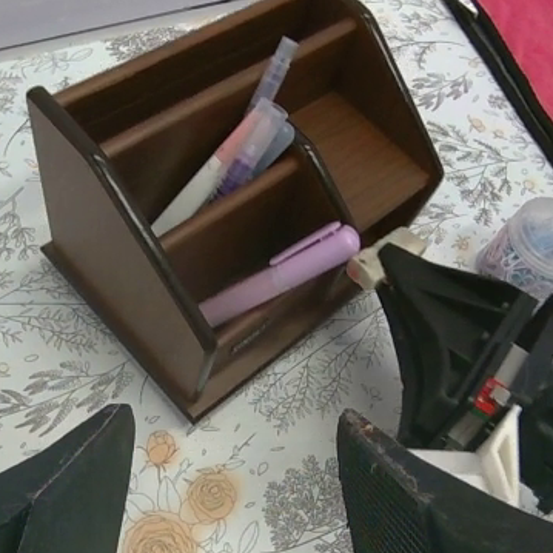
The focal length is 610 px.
How far to the side of the end effector does the fat pink marker seen at (331, 245) lie (centimeters)? A rough figure will do. Tell me briefly.
=> About 5 centimeters to the right, I think.
I need to line up with the organiser seen at (122, 137). How far sideways (centimeters)? A rough figure will do. Tell me briefly.
=> 5 centimeters to the left, approximately.
How far does the TCP still need to travel forward to reach the level of the organiser seen at (122, 137) (centimeters)? A rough figure will do. Tell me briefly.
=> Still 16 centimeters.
In the direction the gripper is pointing, how far off is the fat pink marker seen at (331, 245) (centimeters)? A rough figure will do. Answer in a sentence.
=> It's 15 centimeters.
